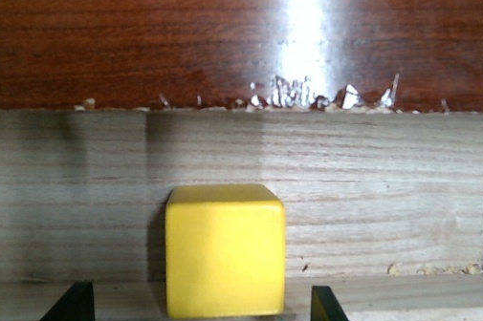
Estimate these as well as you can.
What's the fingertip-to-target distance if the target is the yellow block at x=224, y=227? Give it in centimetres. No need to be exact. 4 centimetres.
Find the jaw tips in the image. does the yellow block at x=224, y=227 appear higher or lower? Higher.
